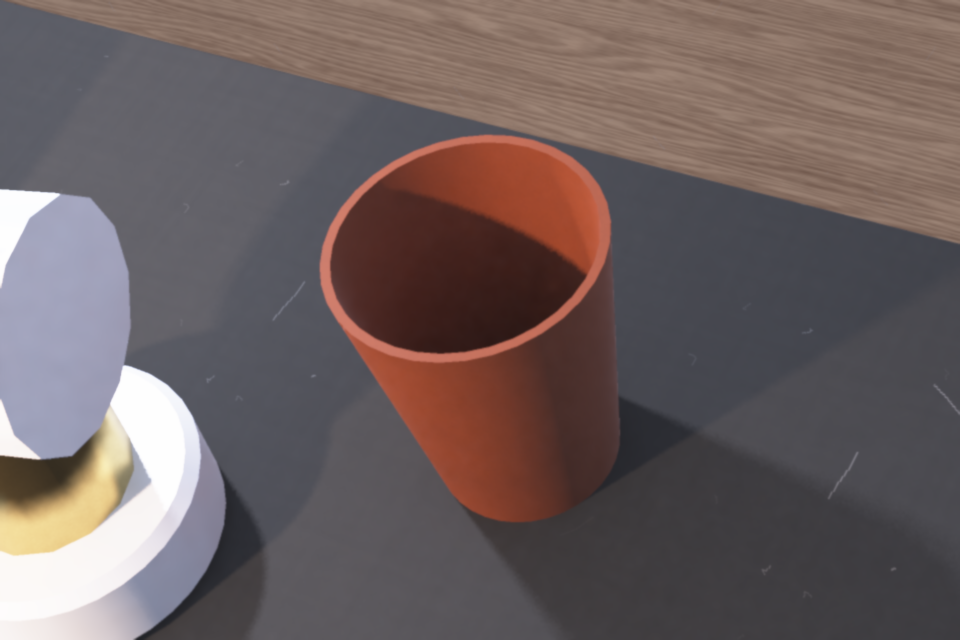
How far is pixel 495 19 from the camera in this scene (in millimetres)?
2157

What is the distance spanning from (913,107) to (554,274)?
54.62 inches

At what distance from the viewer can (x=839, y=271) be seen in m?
0.682

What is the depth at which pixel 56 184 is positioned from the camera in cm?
78.8

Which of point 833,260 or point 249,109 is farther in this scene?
point 249,109

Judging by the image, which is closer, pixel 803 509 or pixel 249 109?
pixel 803 509

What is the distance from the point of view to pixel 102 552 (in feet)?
2.058

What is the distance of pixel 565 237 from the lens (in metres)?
0.623

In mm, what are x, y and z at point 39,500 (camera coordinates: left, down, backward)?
(133, 55, -613)

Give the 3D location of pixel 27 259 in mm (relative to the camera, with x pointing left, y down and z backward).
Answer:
(123, -16, -551)

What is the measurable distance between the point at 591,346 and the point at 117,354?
141 millimetres

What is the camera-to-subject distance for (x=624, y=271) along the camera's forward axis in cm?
70.1

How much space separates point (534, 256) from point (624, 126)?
139.8 cm

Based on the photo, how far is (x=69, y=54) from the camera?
0.835 m

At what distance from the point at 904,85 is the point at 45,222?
1.528 metres

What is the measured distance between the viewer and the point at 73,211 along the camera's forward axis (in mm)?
572

